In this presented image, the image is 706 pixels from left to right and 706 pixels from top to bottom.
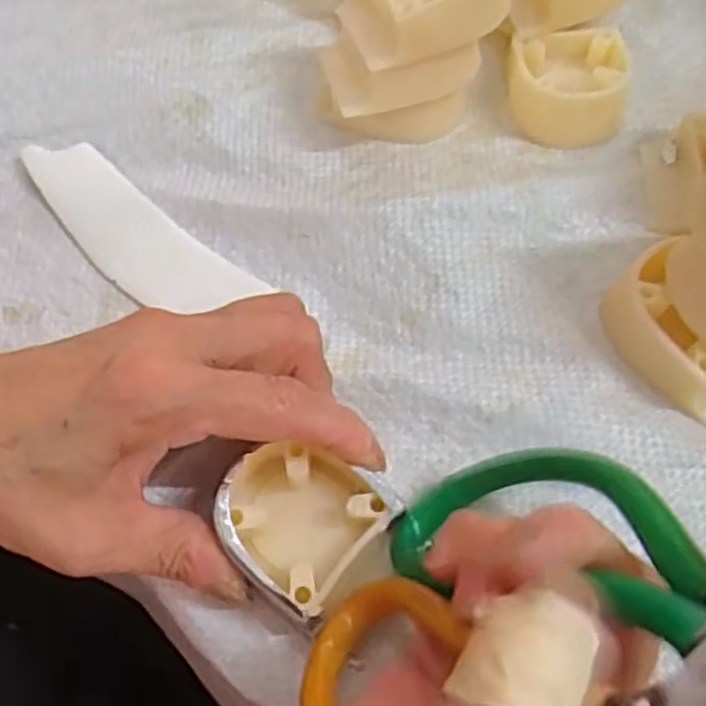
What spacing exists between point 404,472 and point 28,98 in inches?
9.20

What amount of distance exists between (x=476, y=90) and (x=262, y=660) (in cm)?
25.2

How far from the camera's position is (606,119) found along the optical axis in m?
0.29

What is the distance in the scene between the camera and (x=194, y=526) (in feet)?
0.70

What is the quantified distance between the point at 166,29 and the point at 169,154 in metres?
0.07

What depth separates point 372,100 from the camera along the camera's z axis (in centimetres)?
28.4

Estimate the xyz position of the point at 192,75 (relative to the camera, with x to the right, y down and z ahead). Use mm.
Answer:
(-71, -123, 320)

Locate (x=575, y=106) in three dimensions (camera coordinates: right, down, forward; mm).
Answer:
(89, -99, 289)

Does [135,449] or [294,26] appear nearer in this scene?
[135,449]

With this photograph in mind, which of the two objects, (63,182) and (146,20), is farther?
(146,20)

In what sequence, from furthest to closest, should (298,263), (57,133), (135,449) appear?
(57,133) > (298,263) > (135,449)

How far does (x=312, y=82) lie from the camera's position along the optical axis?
0.32m

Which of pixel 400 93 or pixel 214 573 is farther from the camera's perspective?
pixel 400 93

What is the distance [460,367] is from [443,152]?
0.10 m

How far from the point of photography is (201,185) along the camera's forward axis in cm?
29.7

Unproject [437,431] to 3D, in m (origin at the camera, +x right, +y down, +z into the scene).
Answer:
(0.028, 0.027, 0.242)

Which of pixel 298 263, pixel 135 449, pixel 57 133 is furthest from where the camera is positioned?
pixel 57 133

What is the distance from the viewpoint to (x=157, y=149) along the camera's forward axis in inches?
12.23

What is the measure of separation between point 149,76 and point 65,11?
74mm

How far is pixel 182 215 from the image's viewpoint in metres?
0.29

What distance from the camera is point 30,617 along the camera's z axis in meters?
0.32

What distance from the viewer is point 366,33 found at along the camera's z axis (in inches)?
11.22

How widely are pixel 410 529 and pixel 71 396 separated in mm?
104
